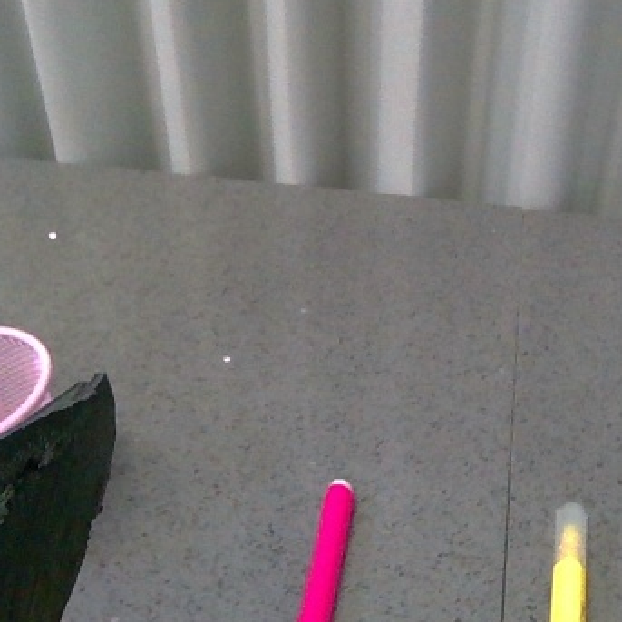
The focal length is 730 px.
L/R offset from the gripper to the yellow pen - Right 4 inches
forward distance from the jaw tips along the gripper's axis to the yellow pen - 5 inches
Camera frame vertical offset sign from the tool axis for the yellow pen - Down
